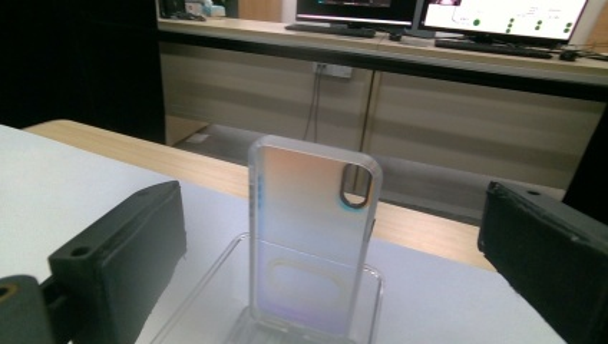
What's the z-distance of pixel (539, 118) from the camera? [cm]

121.6 cm

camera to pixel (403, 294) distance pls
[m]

0.266 m

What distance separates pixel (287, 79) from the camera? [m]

1.430 m

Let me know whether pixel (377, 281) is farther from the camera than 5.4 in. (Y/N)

Y

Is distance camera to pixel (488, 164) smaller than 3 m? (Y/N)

Y

